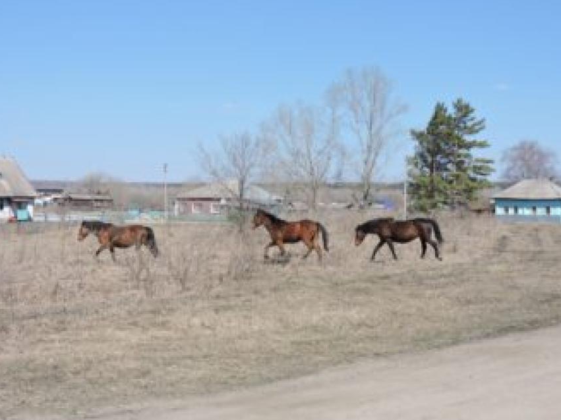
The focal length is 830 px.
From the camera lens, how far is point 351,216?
45.5 m

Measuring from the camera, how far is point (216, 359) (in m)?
10.0

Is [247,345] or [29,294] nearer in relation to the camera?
[247,345]

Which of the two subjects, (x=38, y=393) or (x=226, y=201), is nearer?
(x=38, y=393)

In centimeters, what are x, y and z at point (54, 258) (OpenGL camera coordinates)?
(-739, -158, -2703)

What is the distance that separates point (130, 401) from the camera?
25.9 ft

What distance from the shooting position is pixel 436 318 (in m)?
13.6

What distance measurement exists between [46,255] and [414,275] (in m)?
13.9

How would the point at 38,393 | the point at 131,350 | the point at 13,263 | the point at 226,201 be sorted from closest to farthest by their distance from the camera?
the point at 38,393 → the point at 131,350 → the point at 13,263 → the point at 226,201

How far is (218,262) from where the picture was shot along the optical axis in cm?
2286

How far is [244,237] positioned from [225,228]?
12892 mm

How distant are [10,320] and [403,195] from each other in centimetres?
6315

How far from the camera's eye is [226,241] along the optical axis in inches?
1221

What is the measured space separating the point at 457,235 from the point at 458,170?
37130mm

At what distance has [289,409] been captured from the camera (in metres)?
7.42

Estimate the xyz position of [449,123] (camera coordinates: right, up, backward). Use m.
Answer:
(15.80, 8.12, -77.73)

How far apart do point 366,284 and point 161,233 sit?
91.5ft

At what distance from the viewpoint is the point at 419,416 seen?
7117 millimetres

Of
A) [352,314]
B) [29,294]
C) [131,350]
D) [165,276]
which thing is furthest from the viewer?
[165,276]

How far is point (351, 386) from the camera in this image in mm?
8376

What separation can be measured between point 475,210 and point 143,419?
72.4m

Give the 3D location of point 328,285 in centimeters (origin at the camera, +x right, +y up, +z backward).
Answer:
(104, -163, -1793)
